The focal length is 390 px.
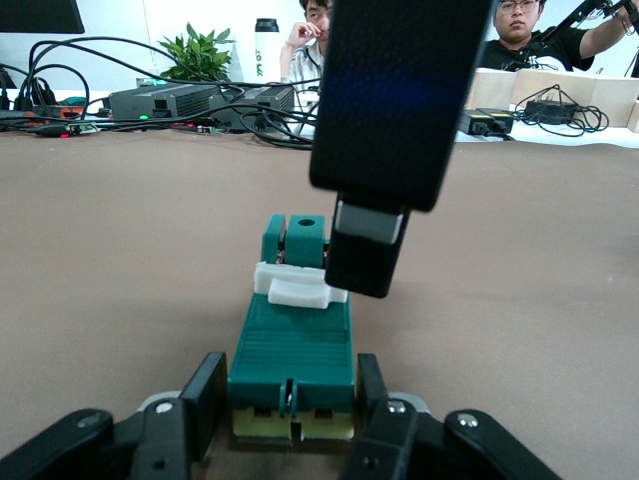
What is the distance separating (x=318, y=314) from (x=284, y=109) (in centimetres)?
58.5

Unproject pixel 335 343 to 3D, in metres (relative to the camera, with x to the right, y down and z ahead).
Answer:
(0.005, 0.037, 0.144)

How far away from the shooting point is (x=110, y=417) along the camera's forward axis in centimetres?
10.8

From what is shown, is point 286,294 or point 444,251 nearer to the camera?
point 286,294

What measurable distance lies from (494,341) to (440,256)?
88mm

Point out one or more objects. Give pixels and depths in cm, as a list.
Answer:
- load switch (292,349): 14.1 cm

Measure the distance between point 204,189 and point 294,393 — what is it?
303 mm

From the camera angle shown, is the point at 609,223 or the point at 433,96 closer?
the point at 433,96

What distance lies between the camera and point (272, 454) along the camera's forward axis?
13.6cm

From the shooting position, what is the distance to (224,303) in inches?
8.58

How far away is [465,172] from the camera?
454 millimetres

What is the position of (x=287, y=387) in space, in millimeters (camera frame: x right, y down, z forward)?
(-12, 48, 129)

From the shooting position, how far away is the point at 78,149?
0.529m

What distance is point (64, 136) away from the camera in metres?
0.597

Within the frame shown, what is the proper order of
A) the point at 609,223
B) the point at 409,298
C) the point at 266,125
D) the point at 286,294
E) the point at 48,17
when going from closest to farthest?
the point at 286,294
the point at 409,298
the point at 609,223
the point at 266,125
the point at 48,17

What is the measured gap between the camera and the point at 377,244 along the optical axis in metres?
0.120

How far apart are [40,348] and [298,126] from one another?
520 mm

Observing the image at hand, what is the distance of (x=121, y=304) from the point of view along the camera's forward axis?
21.4 centimetres
